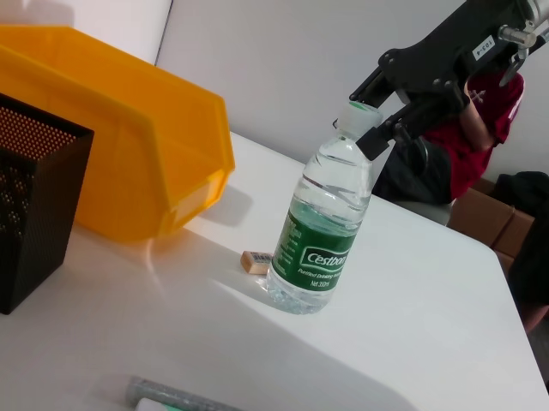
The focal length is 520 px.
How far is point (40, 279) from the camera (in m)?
0.357
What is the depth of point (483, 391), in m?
0.442
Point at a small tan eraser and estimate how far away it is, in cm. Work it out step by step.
Position in the image: (256, 262)
Edge pixels: (254, 274), (256, 251)
Apparent size = √((256 - 254)² + (274 - 251)²) = 23 px
True size ≈ 2.2 cm
Distance from the camera = focal length · true size / apparent size = 520 · 2.2 / 23 = 49.7 cm
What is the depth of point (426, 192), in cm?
195.4
